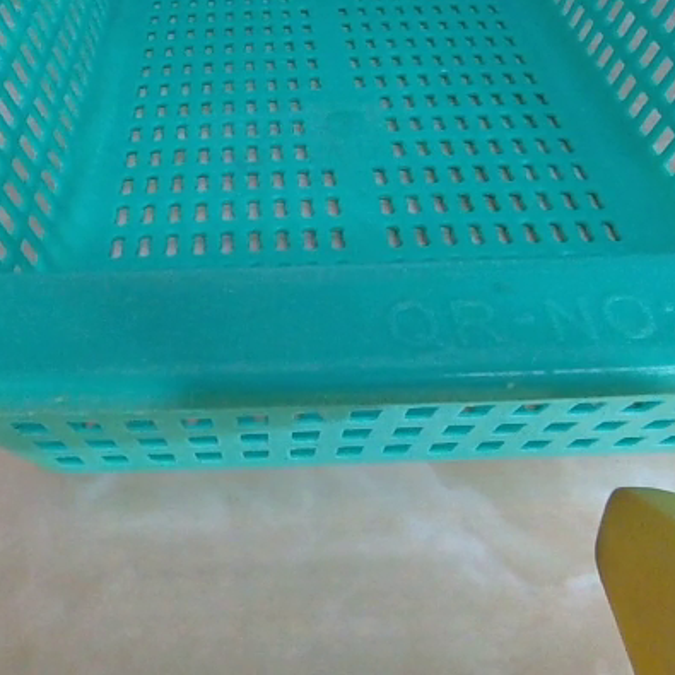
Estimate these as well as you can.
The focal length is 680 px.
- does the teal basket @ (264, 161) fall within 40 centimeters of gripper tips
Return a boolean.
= True
